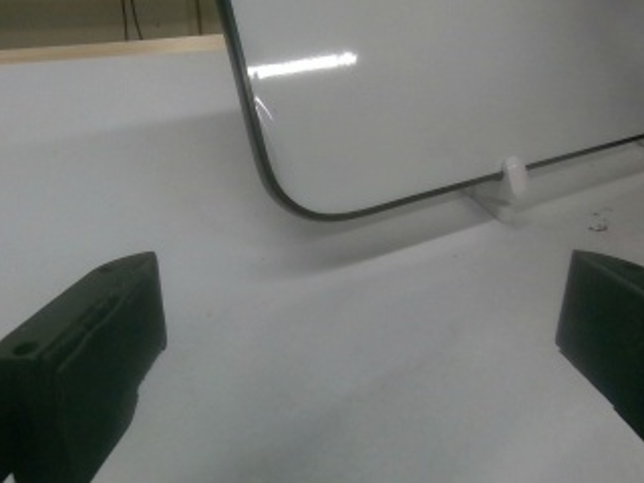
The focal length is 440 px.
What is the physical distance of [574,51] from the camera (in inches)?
9.68

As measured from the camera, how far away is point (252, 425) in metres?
0.155

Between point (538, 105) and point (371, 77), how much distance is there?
10.3 centimetres

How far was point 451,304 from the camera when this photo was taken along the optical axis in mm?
201

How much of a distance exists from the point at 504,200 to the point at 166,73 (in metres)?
0.272

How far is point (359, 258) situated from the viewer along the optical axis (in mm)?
218

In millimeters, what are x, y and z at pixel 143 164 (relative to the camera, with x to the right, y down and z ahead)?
(-107, -47, 259)

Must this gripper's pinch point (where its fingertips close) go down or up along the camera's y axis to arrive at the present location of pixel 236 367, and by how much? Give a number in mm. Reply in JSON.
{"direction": "down", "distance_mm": 43}

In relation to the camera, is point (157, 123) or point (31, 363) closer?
point (31, 363)

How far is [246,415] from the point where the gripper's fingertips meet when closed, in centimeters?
8.0

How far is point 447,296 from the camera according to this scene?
0.670 ft

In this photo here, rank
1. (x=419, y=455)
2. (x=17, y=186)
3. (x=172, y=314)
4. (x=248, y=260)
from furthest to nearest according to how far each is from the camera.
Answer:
(x=17, y=186) → (x=248, y=260) → (x=172, y=314) → (x=419, y=455)

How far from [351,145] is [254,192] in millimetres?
77

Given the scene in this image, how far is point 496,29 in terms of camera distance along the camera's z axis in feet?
0.735

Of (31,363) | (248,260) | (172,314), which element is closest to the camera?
(31,363)

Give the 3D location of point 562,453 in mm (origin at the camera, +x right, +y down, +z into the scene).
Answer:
(86, 76, 156)

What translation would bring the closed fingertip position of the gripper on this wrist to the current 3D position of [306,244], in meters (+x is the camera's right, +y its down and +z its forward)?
(-0.017, -0.005, 0.110)

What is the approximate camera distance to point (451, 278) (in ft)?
0.698

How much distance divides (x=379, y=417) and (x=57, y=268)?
0.157 metres

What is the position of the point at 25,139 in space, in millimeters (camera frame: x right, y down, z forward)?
(-184, -63, 266)

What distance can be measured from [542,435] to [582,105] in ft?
0.613

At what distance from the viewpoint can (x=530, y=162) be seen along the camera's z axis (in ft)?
0.772

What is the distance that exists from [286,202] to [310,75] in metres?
0.055

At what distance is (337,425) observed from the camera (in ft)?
0.515

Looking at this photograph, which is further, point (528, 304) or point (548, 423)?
point (528, 304)

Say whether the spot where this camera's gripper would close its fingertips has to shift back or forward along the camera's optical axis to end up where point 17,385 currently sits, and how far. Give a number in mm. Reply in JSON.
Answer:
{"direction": "back", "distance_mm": 56}

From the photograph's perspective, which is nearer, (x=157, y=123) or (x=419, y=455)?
(x=419, y=455)
